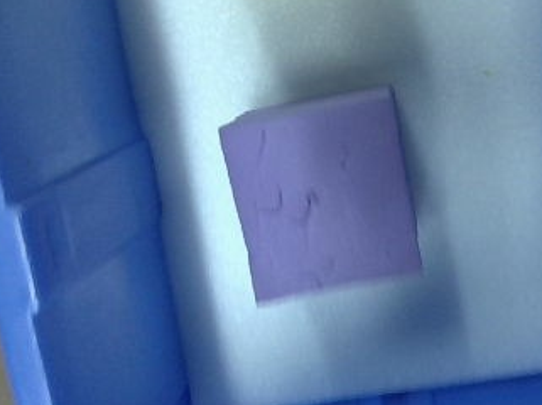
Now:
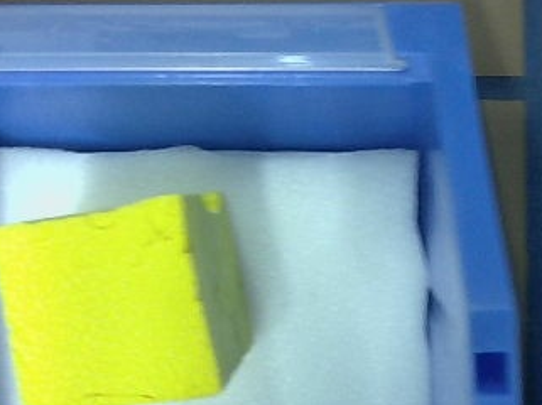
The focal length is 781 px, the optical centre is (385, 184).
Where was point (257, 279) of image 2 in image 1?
out of view
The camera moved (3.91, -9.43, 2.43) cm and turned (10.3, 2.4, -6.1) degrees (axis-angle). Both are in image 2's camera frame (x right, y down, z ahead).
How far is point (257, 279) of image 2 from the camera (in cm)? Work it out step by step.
In image 1: out of view, so can't triangulate
Depth ≈ 27.7 cm
